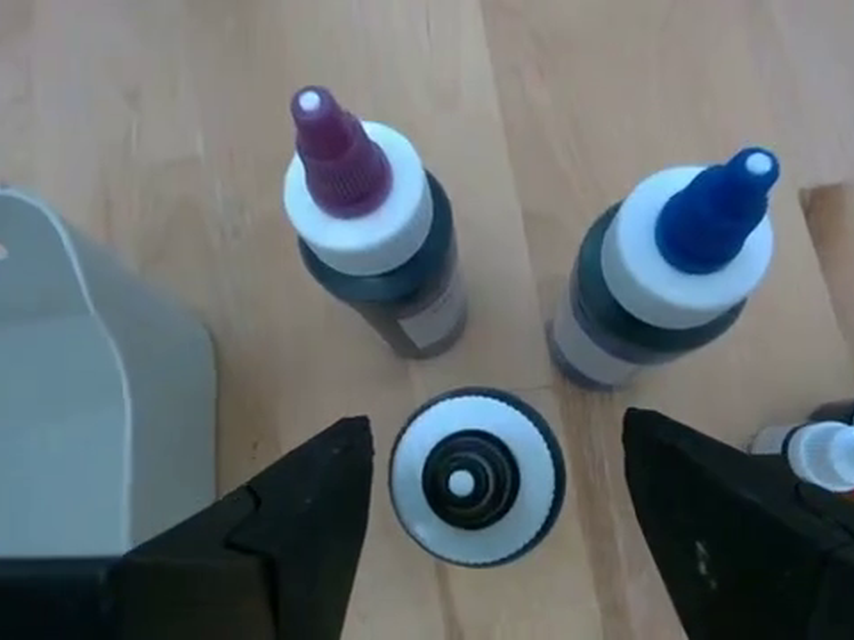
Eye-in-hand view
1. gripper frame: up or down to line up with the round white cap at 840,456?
down
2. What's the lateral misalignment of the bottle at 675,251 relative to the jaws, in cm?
right by 2.7
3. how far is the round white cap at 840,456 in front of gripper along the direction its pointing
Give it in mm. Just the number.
24
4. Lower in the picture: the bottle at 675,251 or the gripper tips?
the gripper tips
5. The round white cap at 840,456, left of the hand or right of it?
right
